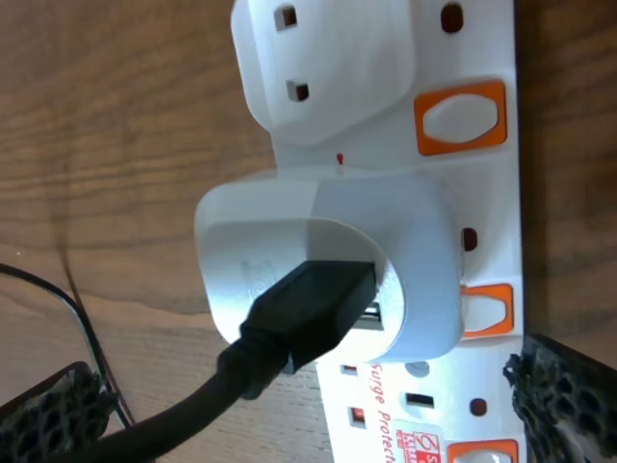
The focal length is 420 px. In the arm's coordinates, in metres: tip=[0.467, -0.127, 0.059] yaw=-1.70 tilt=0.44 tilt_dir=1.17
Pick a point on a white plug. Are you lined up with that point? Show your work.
White plug: pixel (325, 52)
Where the gripper would land: (370, 269)
Error right in the image: about -0.007 m
Error up in the image: about 0.073 m
Image right, in the arm's axes = (cos(yaw), sin(yaw)) = (cos(-1.70), sin(-1.70)) = (-0.129, -0.992)
Image up, in the arm's axes = (-sin(yaw), cos(yaw)) = (0.992, -0.129)
Move = error right * image right + error up * image up = -0.007 * (-0.129, -0.992) + 0.073 * (0.992, -0.129) = (0.073, -0.002) m
Goal = tip + move = (0.467, -0.127) + (0.073, -0.002) = (0.540, -0.129) m
Length of the move = sqrt(0.073^2 + (-0.002)^2) = 0.073 m
Lined up (within 0.02 m)? 0.073 >= 0.02, so no
